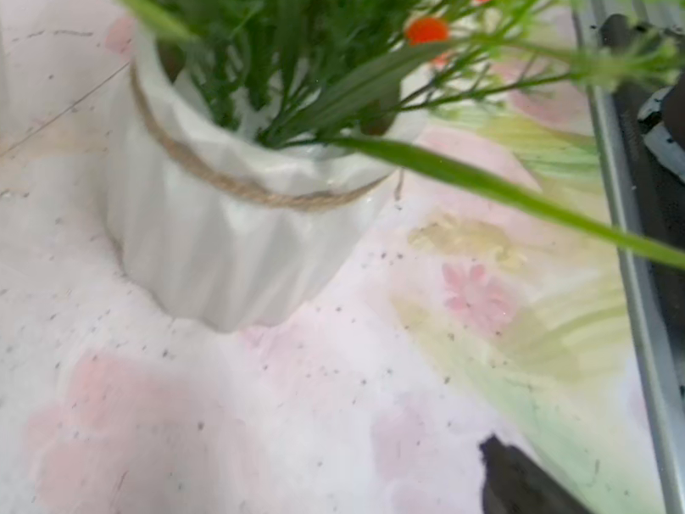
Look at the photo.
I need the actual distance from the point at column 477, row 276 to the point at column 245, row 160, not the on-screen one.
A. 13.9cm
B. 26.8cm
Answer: A.
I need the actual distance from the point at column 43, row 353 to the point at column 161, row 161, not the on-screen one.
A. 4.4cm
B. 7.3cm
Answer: B.
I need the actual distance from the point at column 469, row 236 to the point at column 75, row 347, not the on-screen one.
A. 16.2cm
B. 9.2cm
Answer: A.
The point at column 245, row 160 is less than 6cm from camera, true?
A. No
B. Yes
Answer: A.
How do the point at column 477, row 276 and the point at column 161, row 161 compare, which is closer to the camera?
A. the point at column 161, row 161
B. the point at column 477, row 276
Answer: A.
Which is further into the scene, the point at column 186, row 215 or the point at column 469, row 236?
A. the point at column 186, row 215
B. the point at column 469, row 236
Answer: B.
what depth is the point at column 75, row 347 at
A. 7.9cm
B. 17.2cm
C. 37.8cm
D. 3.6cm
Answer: B.
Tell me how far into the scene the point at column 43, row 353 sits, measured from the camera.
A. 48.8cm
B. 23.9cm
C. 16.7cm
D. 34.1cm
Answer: C.
